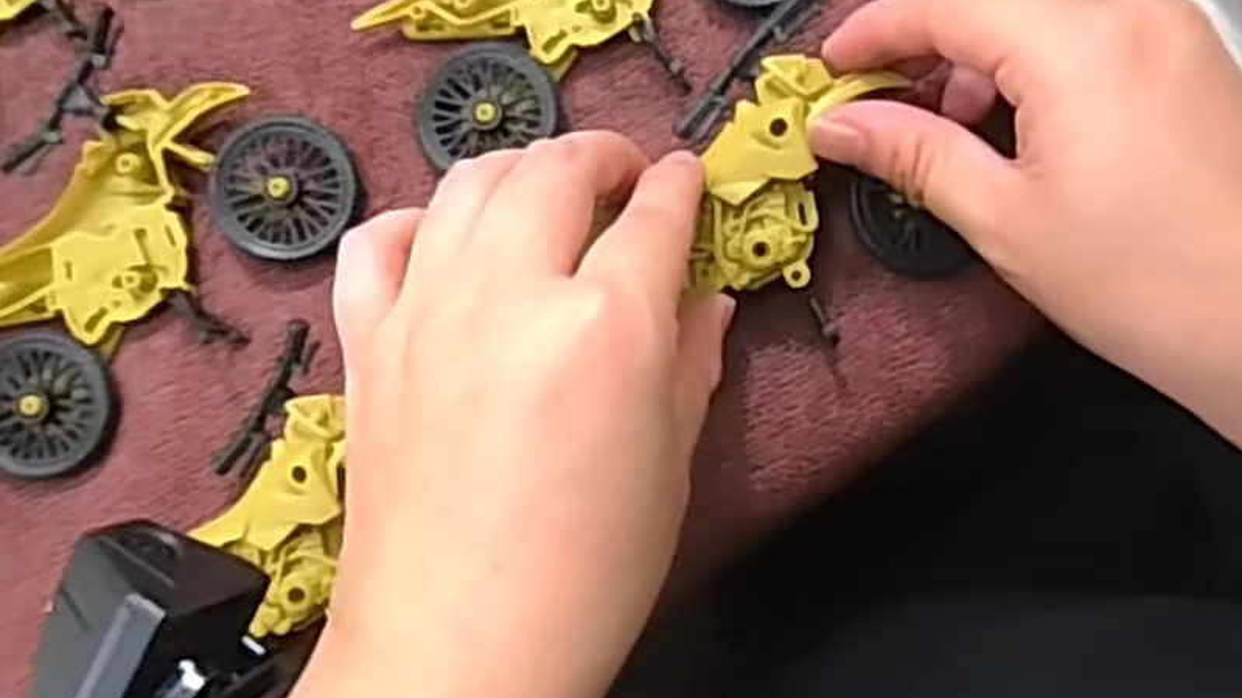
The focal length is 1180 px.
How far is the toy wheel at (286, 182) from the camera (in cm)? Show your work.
Opposite edges: (208, 192), (365, 192)
True span ≈ 4.1 cm
Span in pixels = 365 - 208 = 157 px
Depth = focal length · true span / span in pixels = 1180 · 4.1 / 157 = 30.8 cm
